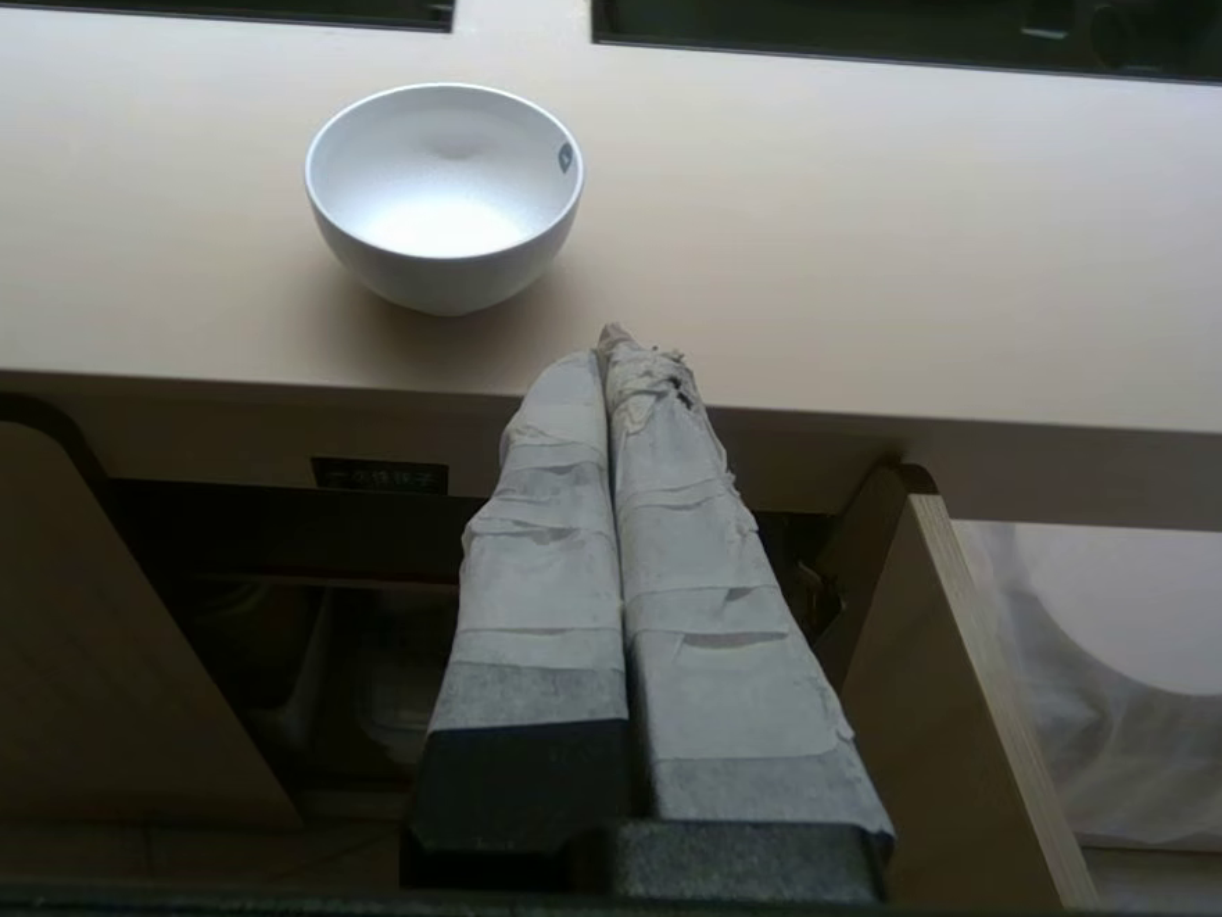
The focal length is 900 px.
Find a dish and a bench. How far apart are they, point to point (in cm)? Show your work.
Dish: pixel (443, 196), depth ≈ 42.3 cm
Bench: pixel (57, 196), depth ≈ 43.6 cm
Difference in the image plane ≈ 19.2 cm
Depth difference = 43.6 − 42.3 = 1.3 cm
Total distance = √(difference in the image plane² + depth difference²) = √(19.2² + 1.3²) = 19.2 cm
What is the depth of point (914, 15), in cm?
59.1
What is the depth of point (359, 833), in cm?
123.4
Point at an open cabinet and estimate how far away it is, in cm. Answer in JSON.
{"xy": [250, 570], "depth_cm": 82.4}
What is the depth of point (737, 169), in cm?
47.9
